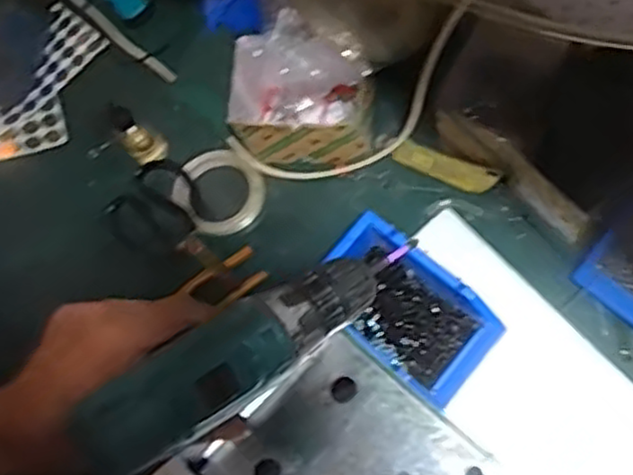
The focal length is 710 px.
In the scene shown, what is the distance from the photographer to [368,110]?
2.617ft

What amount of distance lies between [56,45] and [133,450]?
2.286 ft

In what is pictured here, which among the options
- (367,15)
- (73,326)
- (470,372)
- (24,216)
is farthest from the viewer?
(24,216)

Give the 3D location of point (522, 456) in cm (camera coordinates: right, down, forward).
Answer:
(20.9, 22.3, 69.1)

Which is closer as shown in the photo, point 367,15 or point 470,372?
point 470,372

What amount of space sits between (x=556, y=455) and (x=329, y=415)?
0.310 m

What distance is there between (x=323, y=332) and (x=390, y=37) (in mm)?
463

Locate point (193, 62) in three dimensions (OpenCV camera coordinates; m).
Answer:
(-0.137, -0.203, 0.889)

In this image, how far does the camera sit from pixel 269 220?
0.829 m

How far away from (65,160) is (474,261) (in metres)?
0.494

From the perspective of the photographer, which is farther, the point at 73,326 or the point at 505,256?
the point at 505,256

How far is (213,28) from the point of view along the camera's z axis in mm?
884

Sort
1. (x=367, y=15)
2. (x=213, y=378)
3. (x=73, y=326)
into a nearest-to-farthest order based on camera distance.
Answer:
1. (x=213, y=378)
2. (x=73, y=326)
3. (x=367, y=15)

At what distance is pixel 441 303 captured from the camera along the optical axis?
744 millimetres

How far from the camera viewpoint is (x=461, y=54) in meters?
0.756

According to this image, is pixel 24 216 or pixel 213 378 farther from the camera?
pixel 24 216

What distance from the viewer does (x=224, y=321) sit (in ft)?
1.318

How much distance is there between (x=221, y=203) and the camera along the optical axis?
84.6cm

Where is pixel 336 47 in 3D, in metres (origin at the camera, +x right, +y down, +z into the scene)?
(0.025, -0.198, 0.768)

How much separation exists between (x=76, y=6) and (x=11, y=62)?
0.106 meters

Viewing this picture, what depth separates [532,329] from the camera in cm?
72.9

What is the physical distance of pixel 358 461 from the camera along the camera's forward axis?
488 millimetres

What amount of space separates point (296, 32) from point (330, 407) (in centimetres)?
39.3
